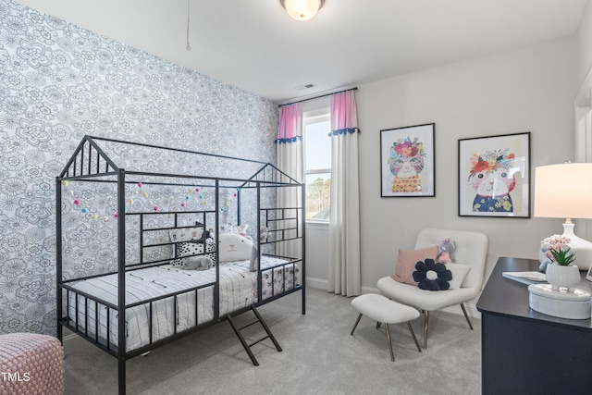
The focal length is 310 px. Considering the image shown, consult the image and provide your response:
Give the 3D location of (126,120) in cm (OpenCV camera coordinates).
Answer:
(-153, -69, 282)

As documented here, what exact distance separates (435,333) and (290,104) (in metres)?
3.23

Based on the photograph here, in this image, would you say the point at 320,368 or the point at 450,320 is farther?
the point at 450,320

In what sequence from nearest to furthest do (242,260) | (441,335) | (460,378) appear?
1. (460,378)
2. (441,335)
3. (242,260)

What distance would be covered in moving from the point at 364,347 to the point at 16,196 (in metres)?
2.81

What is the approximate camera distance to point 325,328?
9.48ft

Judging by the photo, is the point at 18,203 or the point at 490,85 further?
the point at 490,85

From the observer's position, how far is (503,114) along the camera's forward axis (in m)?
3.00

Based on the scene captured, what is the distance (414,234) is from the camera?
11.5 feet

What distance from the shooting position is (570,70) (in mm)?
2711

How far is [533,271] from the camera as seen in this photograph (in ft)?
6.22

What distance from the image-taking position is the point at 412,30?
259 centimetres

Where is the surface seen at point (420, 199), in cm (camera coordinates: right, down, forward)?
(138, 2, 347)

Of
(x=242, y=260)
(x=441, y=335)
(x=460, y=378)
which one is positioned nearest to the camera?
(x=460, y=378)

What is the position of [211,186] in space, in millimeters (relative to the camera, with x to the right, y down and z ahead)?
(-950, -125, 3520)

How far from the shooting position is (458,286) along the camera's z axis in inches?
110

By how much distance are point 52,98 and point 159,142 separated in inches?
35.3

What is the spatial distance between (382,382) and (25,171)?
287cm

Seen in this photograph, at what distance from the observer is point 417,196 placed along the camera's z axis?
11.4 feet

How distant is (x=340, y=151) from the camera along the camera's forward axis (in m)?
3.91

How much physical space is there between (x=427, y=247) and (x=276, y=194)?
2.17 meters

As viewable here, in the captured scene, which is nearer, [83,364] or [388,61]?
[83,364]

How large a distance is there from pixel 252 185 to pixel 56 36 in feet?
7.71
